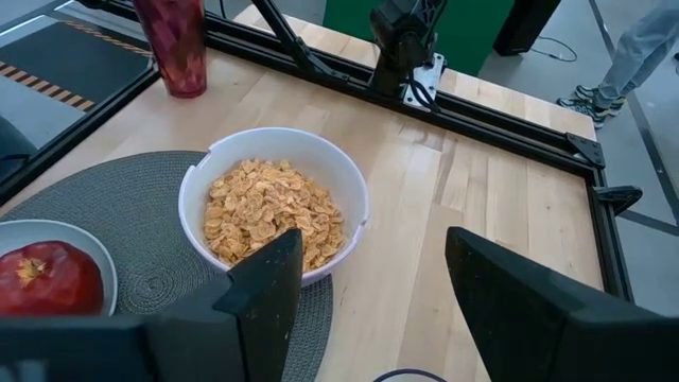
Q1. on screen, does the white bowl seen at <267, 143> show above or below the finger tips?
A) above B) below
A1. A) above

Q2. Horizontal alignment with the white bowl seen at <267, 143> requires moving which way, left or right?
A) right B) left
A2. B) left

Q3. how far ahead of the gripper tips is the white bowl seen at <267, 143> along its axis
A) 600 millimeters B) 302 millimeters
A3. B) 302 millimeters

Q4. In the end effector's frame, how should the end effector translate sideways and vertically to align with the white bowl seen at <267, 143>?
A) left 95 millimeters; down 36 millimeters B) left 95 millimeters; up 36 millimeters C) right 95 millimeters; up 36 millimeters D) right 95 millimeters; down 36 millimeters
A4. A) left 95 millimeters; down 36 millimeters

